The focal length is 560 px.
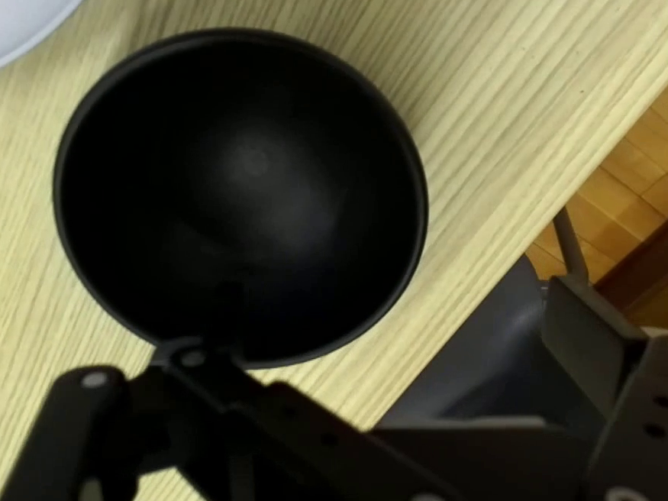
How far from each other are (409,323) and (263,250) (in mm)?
89

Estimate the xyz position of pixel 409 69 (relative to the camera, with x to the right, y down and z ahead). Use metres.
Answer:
(0.029, -0.070, 0.219)

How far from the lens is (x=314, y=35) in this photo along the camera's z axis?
0.210 metres

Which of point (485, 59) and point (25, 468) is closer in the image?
point (25, 468)

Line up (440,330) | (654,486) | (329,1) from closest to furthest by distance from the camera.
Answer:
1. (654,486)
2. (329,1)
3. (440,330)

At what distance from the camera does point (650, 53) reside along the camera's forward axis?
0.220 meters

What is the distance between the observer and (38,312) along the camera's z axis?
269 millimetres

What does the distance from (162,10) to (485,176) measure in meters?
0.147

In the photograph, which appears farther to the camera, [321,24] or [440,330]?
[440,330]

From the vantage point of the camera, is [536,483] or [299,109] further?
[299,109]

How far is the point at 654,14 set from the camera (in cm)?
21.3

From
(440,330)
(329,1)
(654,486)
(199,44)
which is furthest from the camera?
(440,330)

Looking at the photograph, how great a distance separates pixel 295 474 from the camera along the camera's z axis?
0.083 meters

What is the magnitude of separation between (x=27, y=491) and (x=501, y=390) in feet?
2.079

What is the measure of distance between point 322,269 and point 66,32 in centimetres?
13.6

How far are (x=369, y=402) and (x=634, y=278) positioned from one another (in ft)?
3.084

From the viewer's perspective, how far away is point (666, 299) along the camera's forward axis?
993 millimetres

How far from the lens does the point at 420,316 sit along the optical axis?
10.98 inches

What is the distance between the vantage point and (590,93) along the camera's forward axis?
0.227 metres

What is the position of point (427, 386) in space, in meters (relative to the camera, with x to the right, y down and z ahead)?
(0.106, 0.156, 0.655)

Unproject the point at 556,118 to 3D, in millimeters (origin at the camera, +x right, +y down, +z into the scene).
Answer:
(89, -53, 232)

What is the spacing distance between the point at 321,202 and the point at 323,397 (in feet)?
0.414

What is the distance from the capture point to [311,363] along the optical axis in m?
0.292
